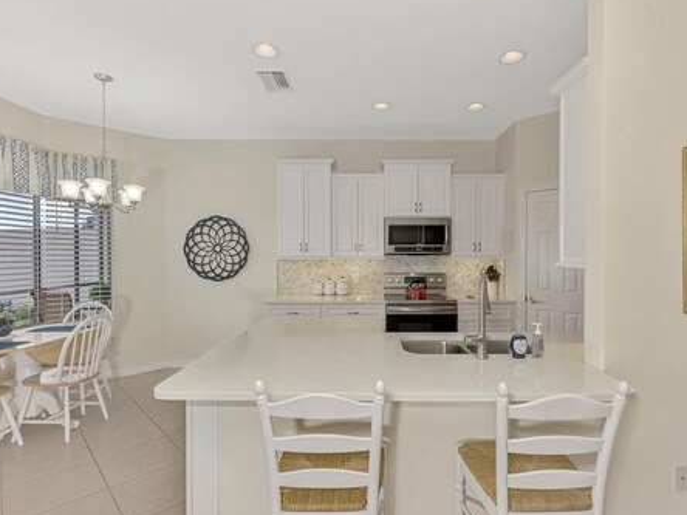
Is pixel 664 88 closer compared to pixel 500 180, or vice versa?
pixel 664 88

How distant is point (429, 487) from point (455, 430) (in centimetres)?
29

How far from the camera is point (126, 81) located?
3.55m

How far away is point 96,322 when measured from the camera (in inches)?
149

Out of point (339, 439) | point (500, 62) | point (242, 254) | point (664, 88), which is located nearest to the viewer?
point (339, 439)

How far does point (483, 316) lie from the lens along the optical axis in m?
2.10

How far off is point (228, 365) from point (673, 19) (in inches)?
99.1

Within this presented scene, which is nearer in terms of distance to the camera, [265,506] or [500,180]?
[265,506]

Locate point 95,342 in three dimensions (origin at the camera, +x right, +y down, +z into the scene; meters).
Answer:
(-2.12, 0.73, 3.76)

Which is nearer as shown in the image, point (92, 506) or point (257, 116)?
point (92, 506)

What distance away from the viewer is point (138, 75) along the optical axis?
342 centimetres

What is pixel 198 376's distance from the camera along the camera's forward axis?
176cm

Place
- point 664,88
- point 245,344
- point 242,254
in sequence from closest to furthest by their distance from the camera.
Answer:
point 664,88, point 245,344, point 242,254

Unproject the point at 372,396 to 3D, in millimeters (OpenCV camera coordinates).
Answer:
(115, 527, 1575)

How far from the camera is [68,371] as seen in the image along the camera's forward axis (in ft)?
12.1

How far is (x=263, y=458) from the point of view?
191cm

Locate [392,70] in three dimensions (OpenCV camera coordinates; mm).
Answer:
(392, -1460, 3225)

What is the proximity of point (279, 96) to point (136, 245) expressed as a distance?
2651 mm

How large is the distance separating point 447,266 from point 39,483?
419cm

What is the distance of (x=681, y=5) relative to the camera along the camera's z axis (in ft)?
5.70

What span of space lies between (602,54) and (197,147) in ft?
15.2

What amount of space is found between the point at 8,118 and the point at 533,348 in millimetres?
4981

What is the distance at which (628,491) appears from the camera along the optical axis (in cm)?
177
